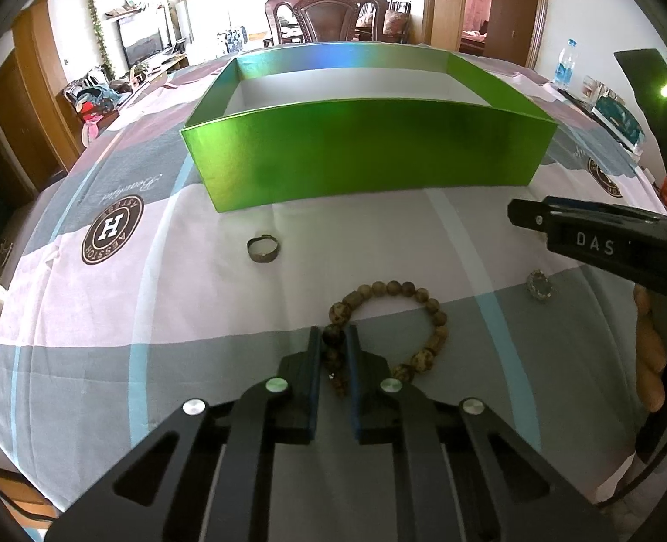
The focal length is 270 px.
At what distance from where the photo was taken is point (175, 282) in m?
0.151

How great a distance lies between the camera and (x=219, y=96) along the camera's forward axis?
0.183 metres

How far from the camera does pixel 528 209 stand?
13.9 centimetres

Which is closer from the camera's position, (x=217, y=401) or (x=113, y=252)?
(x=217, y=401)

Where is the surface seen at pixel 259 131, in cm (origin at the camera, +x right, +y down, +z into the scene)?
(-4.2, -7.8, 13.2)

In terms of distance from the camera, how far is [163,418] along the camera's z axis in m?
0.106

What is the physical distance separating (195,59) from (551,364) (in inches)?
209.41

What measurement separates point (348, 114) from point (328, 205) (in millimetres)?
67

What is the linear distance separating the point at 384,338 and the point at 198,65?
2.660 ft

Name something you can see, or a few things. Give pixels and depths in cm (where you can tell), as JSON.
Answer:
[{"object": "dark metal ring", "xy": [263, 249]}, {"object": "brown wooden bead bracelet", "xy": [419, 325]}, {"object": "shiny green cardboard box", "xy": [366, 151], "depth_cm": 15.5}, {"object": "striped tablecloth", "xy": [114, 338], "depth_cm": 12.8}]

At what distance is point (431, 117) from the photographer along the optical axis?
13.6 cm

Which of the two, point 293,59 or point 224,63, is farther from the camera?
point 224,63

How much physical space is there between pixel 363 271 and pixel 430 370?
6.6cm

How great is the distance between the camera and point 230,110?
22.1 cm

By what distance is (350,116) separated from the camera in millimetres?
133

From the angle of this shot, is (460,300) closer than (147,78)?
Yes

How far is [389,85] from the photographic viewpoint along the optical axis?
11.17 inches

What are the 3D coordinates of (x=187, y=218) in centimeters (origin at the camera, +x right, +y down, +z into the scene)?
(-11.1, -3.9, 18.0)
